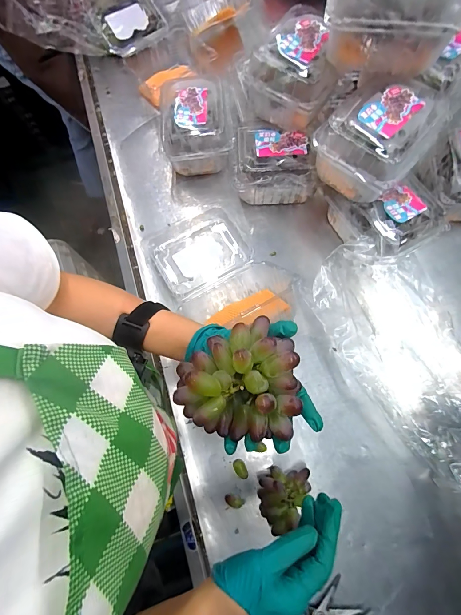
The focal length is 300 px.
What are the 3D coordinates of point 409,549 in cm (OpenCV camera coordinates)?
(26.2, 35.4, 44.4)

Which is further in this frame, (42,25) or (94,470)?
(42,25)

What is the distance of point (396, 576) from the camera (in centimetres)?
43.4

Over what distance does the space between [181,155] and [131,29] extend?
0.445 meters

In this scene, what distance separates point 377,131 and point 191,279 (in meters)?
0.373

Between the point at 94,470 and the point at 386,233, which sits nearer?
the point at 94,470

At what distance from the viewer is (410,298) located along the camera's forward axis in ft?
1.403

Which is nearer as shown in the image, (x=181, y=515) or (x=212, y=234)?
(x=181, y=515)

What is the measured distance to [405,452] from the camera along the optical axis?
48.1cm

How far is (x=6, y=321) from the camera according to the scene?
182mm

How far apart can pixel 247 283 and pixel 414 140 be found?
323mm

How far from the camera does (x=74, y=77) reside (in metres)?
0.776

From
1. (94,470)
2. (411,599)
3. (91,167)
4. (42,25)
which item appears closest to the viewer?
(94,470)

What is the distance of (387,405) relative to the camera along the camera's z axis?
49.1cm

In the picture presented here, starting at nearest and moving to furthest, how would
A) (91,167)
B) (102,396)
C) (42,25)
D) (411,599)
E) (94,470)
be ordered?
(94,470)
(102,396)
(411,599)
(42,25)
(91,167)

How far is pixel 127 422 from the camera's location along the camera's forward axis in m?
0.211

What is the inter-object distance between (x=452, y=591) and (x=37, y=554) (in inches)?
22.69

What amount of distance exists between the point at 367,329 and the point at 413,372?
0.145 meters

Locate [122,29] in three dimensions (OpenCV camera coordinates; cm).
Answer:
(-26.4, -67.7, 73.9)

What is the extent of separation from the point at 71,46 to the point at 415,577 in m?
1.256

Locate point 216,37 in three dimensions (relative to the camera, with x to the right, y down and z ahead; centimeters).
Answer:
(-3.8, -73.6, 82.8)

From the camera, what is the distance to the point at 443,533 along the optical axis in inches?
17.78

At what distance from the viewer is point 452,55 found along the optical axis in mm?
479
